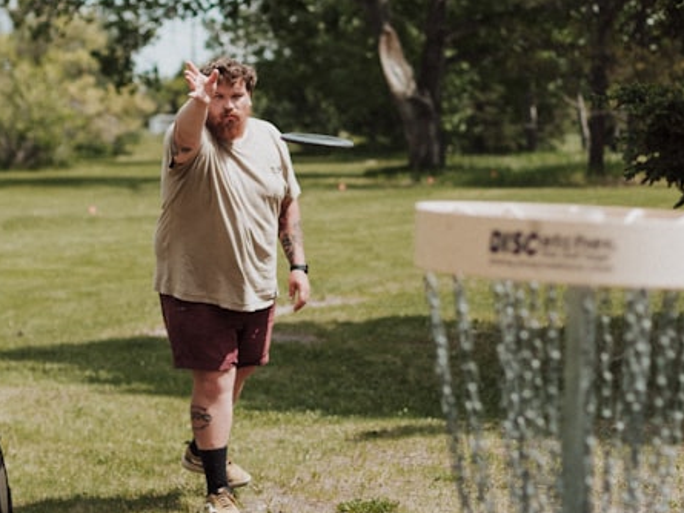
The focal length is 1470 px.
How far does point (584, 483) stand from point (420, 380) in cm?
817

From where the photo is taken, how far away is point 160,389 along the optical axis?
10.7m

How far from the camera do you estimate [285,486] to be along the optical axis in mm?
7681

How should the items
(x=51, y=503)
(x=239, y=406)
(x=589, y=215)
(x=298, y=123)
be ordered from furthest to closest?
1. (x=298, y=123)
2. (x=239, y=406)
3. (x=51, y=503)
4. (x=589, y=215)

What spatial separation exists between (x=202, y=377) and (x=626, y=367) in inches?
148

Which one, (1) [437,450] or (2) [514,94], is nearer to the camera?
(1) [437,450]

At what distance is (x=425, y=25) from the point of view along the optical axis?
43.3 m

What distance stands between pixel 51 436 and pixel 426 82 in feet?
104

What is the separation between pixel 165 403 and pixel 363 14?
3552cm

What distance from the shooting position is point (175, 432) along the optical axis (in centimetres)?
917

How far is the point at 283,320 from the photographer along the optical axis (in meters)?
14.2

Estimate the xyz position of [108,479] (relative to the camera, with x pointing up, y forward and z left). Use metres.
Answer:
(-1.20, 7.86, 1.25)

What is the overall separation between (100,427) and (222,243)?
9.63 feet

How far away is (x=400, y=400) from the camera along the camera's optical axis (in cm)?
1028

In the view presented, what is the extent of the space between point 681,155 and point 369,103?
148ft

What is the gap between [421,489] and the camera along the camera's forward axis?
7.56 meters

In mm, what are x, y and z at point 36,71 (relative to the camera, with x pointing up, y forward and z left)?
(6582, 51889, 10863)

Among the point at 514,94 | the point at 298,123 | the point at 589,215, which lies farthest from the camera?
the point at 298,123

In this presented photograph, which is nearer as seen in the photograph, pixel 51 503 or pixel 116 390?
pixel 51 503

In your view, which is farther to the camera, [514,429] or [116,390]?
[116,390]

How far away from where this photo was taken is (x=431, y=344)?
1267 cm

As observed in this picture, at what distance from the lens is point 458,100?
5264cm

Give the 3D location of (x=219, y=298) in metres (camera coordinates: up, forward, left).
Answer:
(-0.20, 6.79, 0.57)
